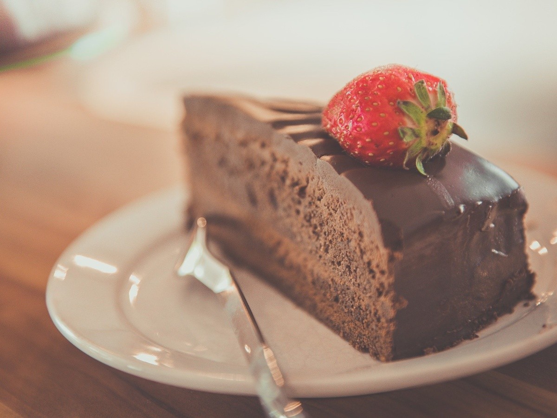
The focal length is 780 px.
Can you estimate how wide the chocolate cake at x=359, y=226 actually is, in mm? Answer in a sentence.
The true width of the chocolate cake at x=359, y=226 is 65 mm.
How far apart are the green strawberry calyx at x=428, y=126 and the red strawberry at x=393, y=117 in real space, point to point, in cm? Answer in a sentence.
The straight-line distance between the green strawberry calyx at x=428, y=126 and the red strawberry at x=393, y=117 is 1.0 cm.
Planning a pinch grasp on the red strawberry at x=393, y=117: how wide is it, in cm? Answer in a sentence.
Side to side, the width of the red strawberry at x=393, y=117 is about 2.8 cm.
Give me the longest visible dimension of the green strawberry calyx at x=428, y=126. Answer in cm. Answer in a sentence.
Physically, the green strawberry calyx at x=428, y=126 is about 2.5 cm in length.
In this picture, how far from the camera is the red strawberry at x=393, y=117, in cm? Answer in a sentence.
The z-distance from the camera to the red strawberry at x=393, y=117 is 21.1 cm.
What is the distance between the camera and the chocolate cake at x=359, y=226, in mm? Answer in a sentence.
In camera coordinates, the chocolate cake at x=359, y=226 has a depth of 224 mm.
